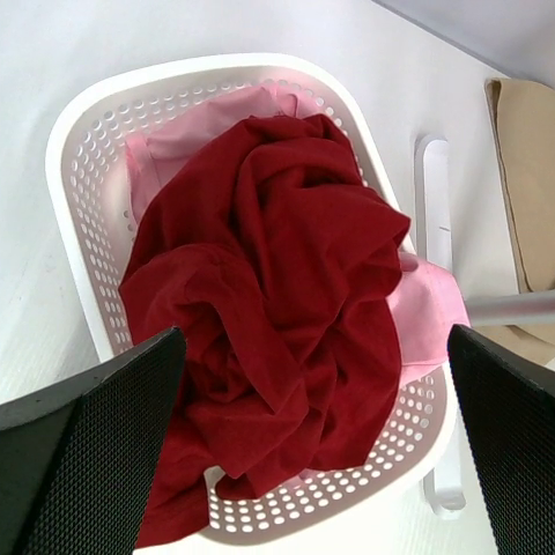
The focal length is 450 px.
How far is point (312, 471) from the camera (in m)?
0.36
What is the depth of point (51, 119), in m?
0.38
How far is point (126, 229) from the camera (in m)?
0.38
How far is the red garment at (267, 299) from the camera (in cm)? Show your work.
True span: about 25.7 cm
Opposite edges: (254, 119), (281, 482)
Apparent span = sqrt((281 - 254)^2 + (482 - 119)^2) = 364 px
Depth = focal length * true span / apparent span = 450 * 25.7 / 364 = 31.8 cm
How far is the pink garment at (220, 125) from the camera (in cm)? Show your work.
True span: about 15.1 cm
Opposite edges: (129, 180), (285, 87)
Apparent span = sqrt((285 - 129)^2 + (180 - 87)^2) = 182 px
Depth = focal length * true span / apparent span = 450 * 15.1 / 182 = 37.3 cm
